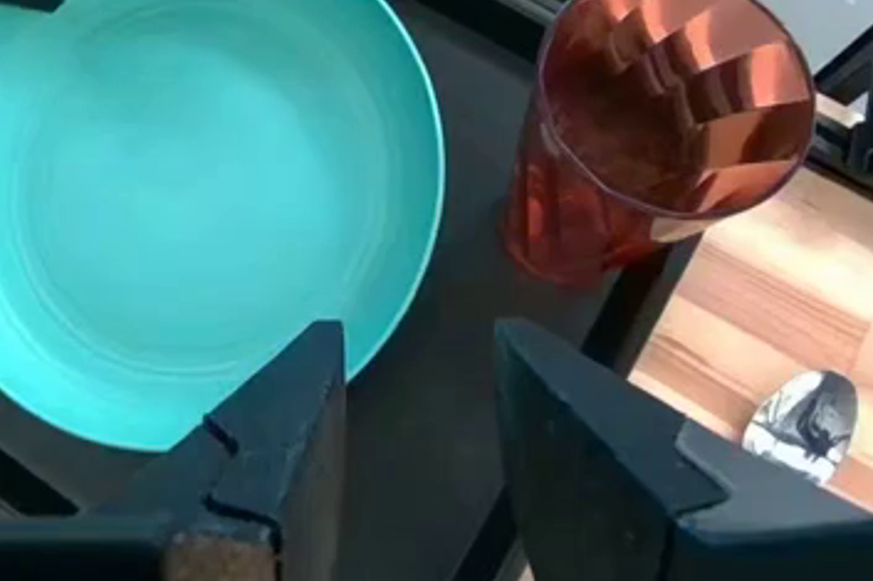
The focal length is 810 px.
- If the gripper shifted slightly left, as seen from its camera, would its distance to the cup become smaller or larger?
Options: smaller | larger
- larger
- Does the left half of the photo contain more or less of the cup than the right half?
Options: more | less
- less
